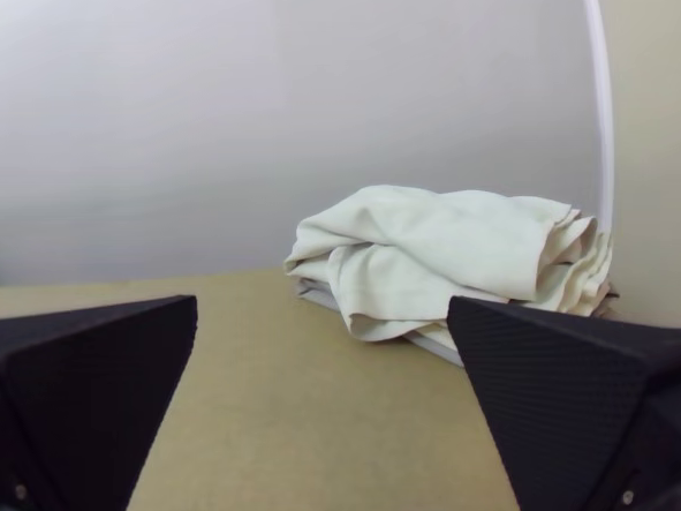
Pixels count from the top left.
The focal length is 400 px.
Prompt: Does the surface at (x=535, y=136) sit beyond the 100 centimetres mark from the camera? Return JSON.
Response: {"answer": false}

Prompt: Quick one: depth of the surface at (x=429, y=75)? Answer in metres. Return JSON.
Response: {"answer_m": 0.576}

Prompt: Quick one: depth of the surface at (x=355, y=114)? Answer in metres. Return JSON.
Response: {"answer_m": 0.592}

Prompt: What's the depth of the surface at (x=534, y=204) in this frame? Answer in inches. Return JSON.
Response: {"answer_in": 13.5}

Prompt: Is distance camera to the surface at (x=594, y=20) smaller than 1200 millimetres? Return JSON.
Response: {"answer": true}

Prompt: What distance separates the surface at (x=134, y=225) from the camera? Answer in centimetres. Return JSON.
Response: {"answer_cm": 63.4}

